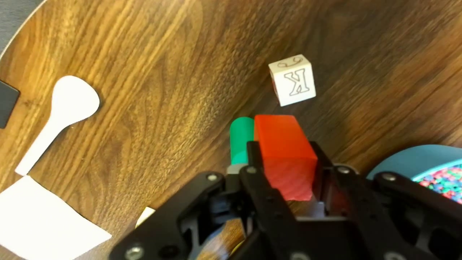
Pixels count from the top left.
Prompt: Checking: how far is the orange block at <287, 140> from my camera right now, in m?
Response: 0.154 m

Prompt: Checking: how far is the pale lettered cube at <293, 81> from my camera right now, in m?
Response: 0.212 m

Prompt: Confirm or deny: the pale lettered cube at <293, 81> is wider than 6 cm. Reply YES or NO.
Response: NO

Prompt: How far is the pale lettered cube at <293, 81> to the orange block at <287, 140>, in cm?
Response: 7.5 cm

